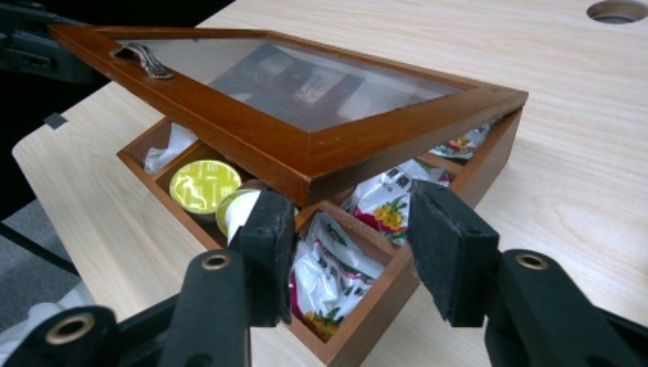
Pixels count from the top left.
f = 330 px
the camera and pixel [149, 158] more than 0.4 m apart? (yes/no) no
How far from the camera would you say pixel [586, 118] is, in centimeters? about 26.0 cm
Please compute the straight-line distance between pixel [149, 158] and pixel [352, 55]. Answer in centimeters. about 20.4 cm
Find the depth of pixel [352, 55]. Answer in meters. about 0.288 m
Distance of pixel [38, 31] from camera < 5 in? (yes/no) no
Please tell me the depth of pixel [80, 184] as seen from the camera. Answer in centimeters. about 36.3 cm
